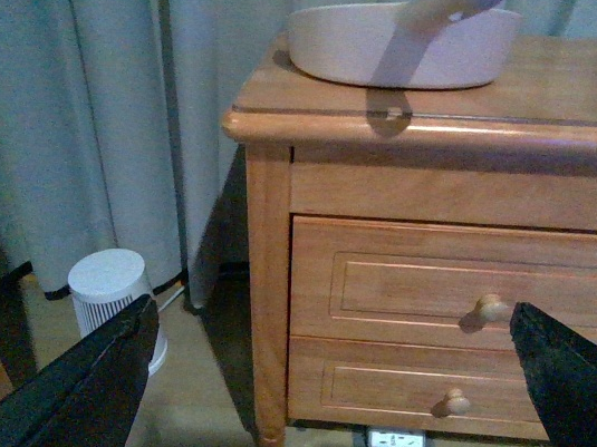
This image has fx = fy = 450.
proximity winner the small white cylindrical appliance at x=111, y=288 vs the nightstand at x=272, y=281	the nightstand
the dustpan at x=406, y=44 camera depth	0.342 m
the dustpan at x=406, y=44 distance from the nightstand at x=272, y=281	0.227 m
